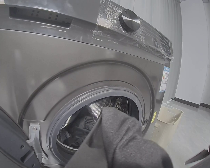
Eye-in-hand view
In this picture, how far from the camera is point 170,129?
around 56.5 centimeters

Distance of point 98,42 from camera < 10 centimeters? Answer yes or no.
no

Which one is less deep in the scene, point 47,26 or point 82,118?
point 47,26

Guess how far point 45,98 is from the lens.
around 15.8 centimeters

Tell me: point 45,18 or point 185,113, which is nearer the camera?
point 45,18

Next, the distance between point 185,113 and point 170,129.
around 129.6 centimeters

